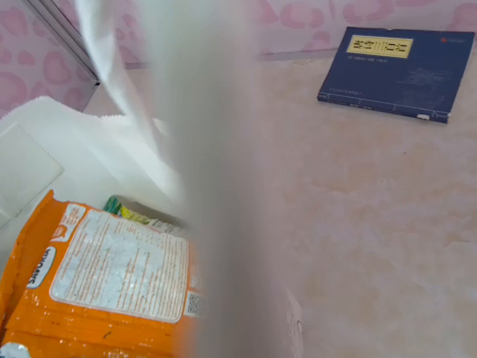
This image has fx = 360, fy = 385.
By my estimate, the dark blue card is 20.6 inches from the camera.
Side to side, the width of the dark blue card is about 7.0 inches.
